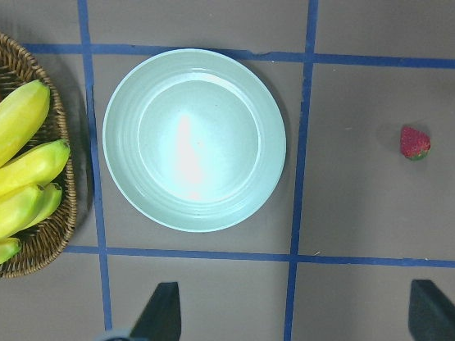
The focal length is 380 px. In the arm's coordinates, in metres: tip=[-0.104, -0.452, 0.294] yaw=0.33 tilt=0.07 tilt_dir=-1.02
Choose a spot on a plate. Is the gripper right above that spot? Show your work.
Plate: at (195, 131)
Going straight down, the gripper lands at: (278, 163)
Error right in the picture ≈ -0.091 m
Error up in the picture ≈ 0.036 m
Picture right, in the arm's axes = (cos(yaw), sin(yaw)) = (cos(0.33), sin(0.33)) = (0.946, 0.324)
Picture up, in the arm's axes = (-sin(yaw), cos(yaw)) = (-0.324, 0.946)
Move = error right × picture right + error up × picture up = -0.091 × (0.946, 0.324) + 0.036 × (-0.324, 0.946) = (-0.098, 0.005) m
Goal = tip + move = (-0.104, -0.452) + (-0.098, 0.005) = (-0.202, -0.447) m
Distance to move = √((-0.098)² + 0.005²) = 0.098 m
Lined up (within 0.02 m)? 0.098 ≥ 0.02, so no
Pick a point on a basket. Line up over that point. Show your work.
Basket: at (45, 239)
Going straight down, the gripper lands at: (278, 163)
Error right in the picture ≈ -0.273 m
Error up in the picture ≈ -0.083 m
Picture right, in the arm's axes = (cos(yaw), sin(yaw)) = (cos(0.33), sin(0.33)) = (0.946, 0.324)
Picture up, in the arm's axes = (-sin(yaw), cos(yaw)) = (-0.324, 0.946)
Move = error right × picture right + error up × picture up = -0.273 × (0.946, 0.324) + (-0.083) × (-0.324, 0.946) = (-0.231, -0.167) m
Goal = tip + move = (-0.104, -0.452) + (-0.231, -0.167) = (-0.335, -0.619) m
Distance to move = √((-0.231)² + (-0.167)²) = 0.285 m
Lined up to begin with (within 0.02 m)? 0.285 ≥ 0.02, so no
